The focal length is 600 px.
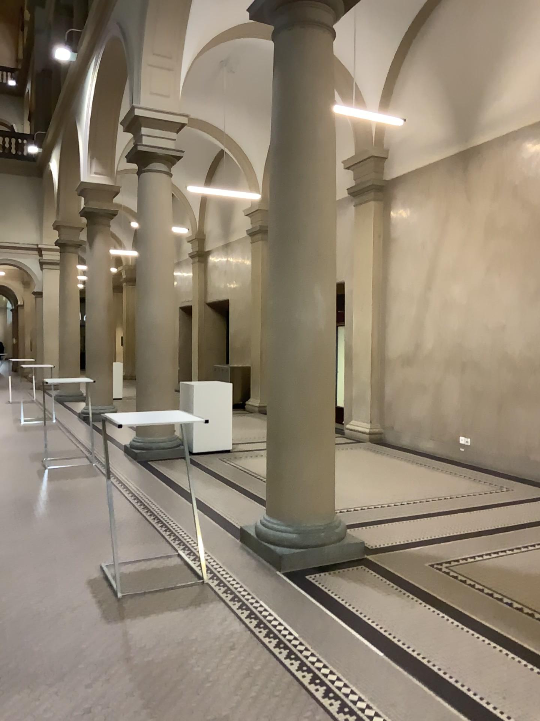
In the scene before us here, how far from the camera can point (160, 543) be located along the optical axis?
472 cm

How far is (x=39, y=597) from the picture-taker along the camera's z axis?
12.3 feet

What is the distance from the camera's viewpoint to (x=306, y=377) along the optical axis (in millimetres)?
4422

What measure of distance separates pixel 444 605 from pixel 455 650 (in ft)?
1.82

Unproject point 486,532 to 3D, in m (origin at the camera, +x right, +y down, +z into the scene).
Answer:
(1.78, 1.47, 4.91)

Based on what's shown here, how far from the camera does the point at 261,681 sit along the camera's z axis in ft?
9.39

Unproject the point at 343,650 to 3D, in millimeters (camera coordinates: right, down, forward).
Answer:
(387, 1553, 3139)

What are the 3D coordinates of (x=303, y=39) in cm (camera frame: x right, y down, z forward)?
(26, -230, 442)

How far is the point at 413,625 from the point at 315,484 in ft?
4.15

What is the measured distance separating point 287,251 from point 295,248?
7 centimetres

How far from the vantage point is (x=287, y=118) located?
445 cm

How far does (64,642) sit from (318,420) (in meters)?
2.17

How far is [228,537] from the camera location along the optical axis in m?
4.82

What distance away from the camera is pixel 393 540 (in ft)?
15.7

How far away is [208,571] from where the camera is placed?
420 centimetres

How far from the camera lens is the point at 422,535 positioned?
4.88 m

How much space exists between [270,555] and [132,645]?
1351mm
